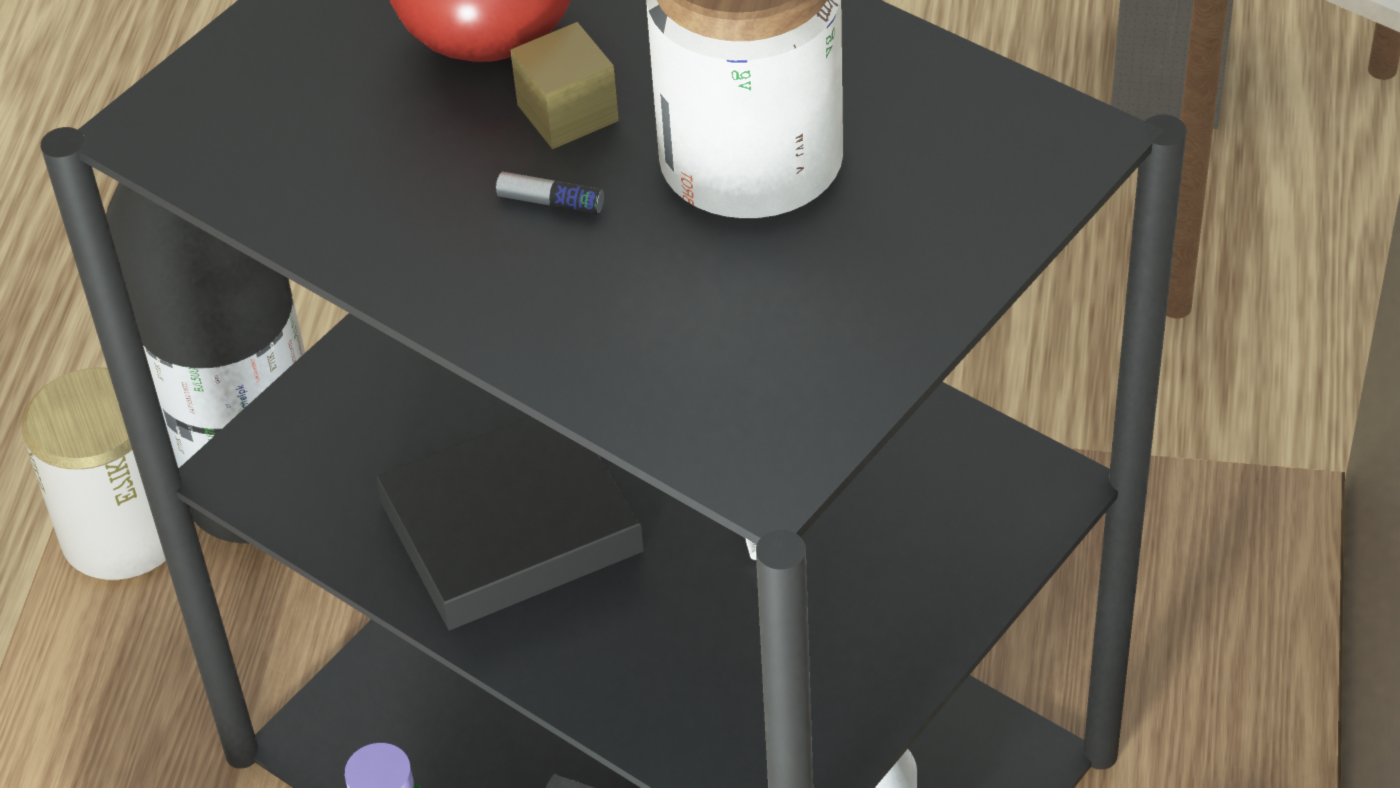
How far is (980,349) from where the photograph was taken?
2616mm

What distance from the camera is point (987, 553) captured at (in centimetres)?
137.3

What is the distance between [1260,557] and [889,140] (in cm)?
53.3

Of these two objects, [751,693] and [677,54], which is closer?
[677,54]

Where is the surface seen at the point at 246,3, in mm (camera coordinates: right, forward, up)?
(-202, 1303, 174)

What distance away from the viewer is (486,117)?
4.094 feet

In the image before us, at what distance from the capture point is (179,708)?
5.337 feet

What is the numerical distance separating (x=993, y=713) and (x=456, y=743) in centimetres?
29.4

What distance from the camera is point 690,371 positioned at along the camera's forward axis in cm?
114.8

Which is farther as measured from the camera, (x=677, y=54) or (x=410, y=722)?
(x=410, y=722)

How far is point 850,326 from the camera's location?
116.0 centimetres

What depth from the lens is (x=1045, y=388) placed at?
258.3 cm

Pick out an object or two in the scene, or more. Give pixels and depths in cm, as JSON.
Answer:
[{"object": "block", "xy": [565, 85], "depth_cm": 121.2}, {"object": "can", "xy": [91, 477], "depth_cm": 161.2}]

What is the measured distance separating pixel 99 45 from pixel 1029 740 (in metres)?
1.656

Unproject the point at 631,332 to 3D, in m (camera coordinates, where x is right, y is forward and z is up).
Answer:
(-0.027, 1.163, 0.025)

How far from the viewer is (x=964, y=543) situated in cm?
137.8

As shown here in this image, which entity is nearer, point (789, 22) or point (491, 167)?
point (789, 22)

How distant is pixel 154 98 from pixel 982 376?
1421 mm
